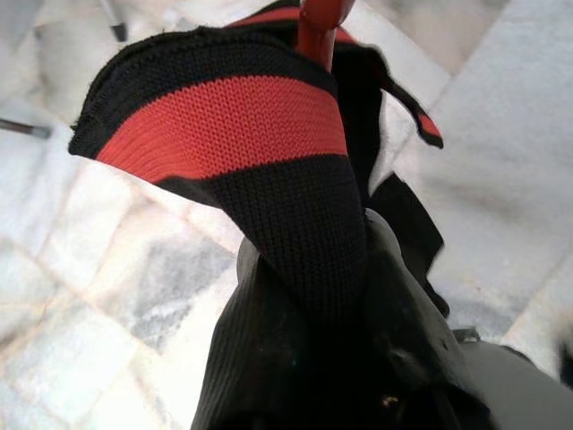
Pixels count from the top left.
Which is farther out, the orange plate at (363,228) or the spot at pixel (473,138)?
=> no orange plate visible
Give a pixel on a red-hangered black garment, and its distance along the optical axis in m.
=> (224,124), 0.056 metres
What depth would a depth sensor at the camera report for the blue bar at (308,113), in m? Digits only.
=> blue bar not visible
